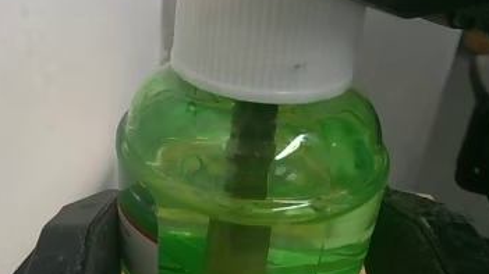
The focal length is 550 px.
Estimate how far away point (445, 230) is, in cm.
7.3
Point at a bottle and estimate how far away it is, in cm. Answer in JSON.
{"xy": [250, 150], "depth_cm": 7.0}
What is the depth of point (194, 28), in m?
0.068
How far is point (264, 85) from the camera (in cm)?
6.6
